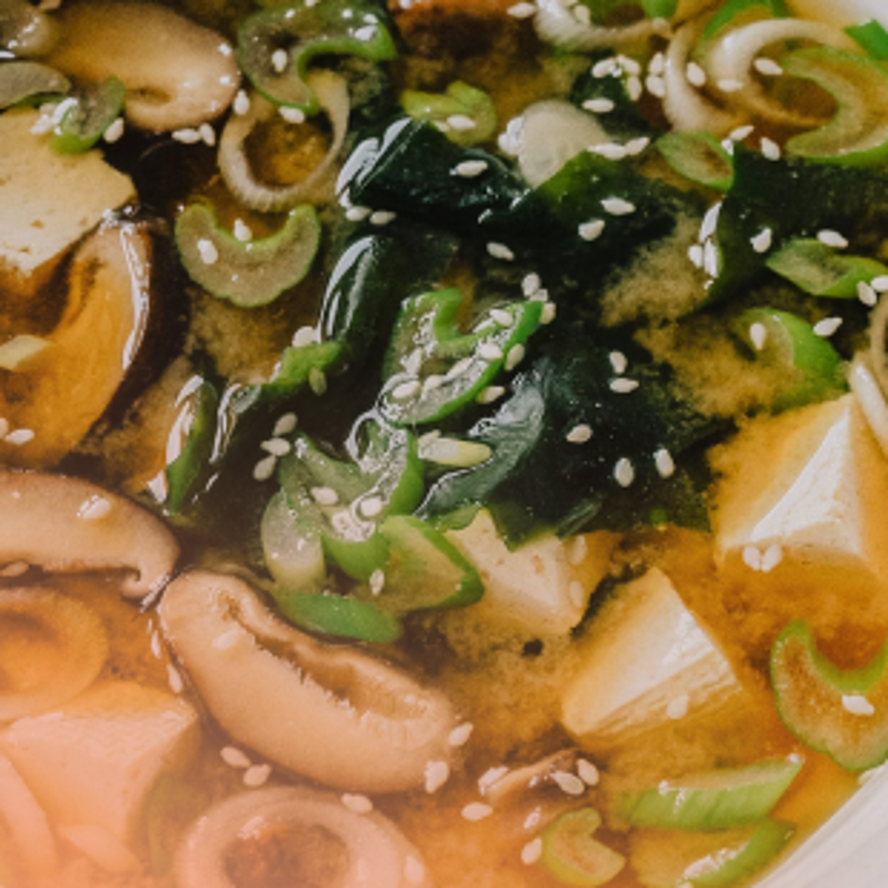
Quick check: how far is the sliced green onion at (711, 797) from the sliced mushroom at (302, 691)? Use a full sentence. Measured point to point, the sliced green onion at (711, 797) and the sliced mushroom at (302, 691) are 54 millimeters apart.
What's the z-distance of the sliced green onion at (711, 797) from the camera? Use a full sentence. The image puts the sliced green onion at (711, 797) at a depth of 211 millimeters.
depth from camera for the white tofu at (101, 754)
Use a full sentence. From where the picture was taken, the white tofu at (101, 754) is about 214 millimeters away.
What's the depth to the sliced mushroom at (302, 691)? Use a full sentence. From where the picture was taken, the sliced mushroom at (302, 691) is about 220 millimeters away.
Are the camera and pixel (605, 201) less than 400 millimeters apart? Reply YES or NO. YES
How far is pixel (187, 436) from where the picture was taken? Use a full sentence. Looking through the camera, pixel (187, 436) is about 226 millimeters away.
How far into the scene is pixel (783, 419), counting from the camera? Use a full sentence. Measured from the camera, pixel (783, 419) is 230 millimeters away.
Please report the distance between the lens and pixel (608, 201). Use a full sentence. In this image, the depth of pixel (608, 201) is roughly 236 millimeters.
